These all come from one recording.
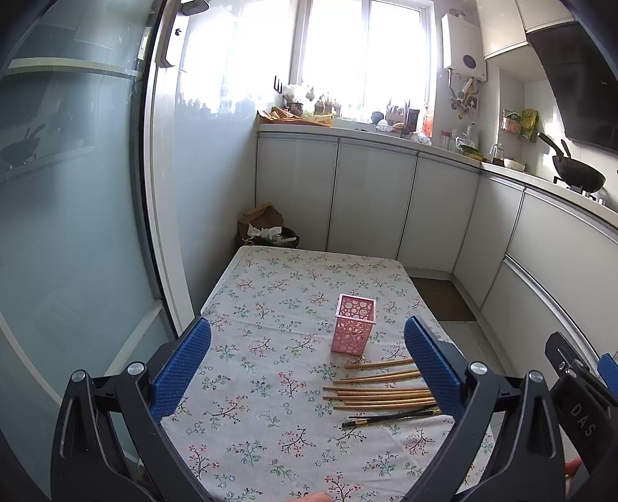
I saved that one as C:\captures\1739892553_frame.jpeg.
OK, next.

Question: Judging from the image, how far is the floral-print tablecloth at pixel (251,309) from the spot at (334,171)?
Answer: 809 mm.

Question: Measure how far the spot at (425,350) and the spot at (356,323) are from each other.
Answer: 350 mm.

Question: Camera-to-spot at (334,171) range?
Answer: 1106 mm.

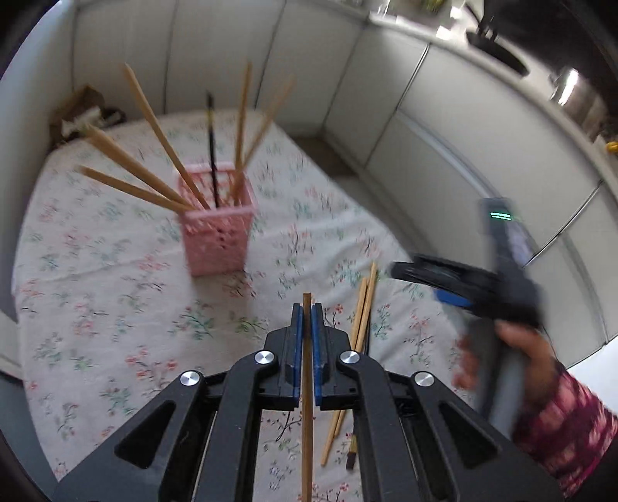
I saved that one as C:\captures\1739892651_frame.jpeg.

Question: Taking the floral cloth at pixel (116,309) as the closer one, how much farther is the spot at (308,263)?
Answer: 120 mm.

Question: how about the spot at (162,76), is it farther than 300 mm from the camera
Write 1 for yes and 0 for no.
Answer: 1

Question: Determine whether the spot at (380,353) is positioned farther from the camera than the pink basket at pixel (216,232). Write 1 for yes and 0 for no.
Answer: 1

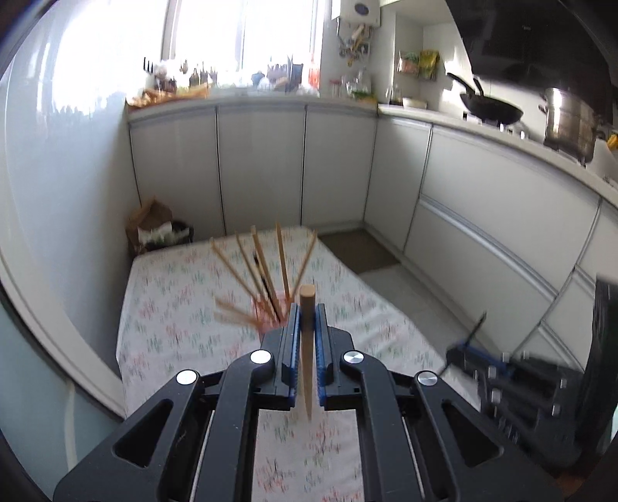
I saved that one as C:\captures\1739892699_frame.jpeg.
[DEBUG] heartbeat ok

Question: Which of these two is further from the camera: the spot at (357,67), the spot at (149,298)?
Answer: The spot at (357,67).

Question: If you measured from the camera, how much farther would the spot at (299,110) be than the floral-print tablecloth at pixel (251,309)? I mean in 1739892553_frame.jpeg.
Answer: 919 mm.

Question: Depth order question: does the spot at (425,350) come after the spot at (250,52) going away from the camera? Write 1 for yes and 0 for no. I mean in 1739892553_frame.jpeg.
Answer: 0

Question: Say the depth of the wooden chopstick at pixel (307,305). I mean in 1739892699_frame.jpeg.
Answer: 121 mm.

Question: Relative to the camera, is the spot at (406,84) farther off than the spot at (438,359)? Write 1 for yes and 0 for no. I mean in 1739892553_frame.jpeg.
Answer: 1

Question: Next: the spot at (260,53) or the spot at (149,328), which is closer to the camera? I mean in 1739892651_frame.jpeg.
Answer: The spot at (149,328).

